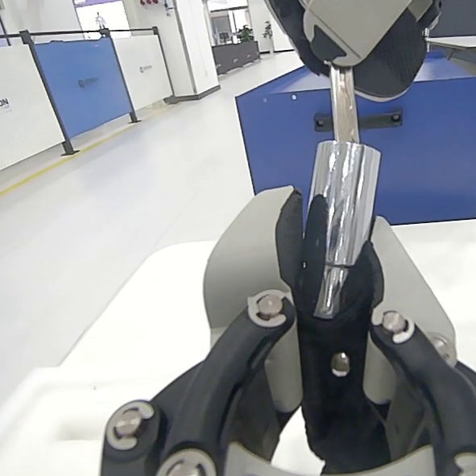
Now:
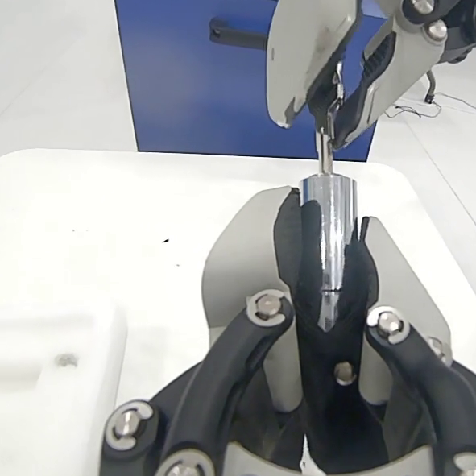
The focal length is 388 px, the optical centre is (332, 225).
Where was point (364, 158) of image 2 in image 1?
out of view
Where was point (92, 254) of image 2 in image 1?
hidden
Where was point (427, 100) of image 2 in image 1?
out of view
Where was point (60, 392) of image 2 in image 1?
hidden
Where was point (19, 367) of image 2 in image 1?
hidden
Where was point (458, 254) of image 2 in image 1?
out of view
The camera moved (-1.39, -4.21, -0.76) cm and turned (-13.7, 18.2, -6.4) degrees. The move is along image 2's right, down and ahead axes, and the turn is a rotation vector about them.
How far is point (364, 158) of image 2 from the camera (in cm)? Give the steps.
In image 1: out of view, so can't triangulate
Depth by eye ≈ 69.8 cm
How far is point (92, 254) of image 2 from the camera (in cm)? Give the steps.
In image 1: hidden, so can't triangulate
Depth by eye ≈ 41.2 cm
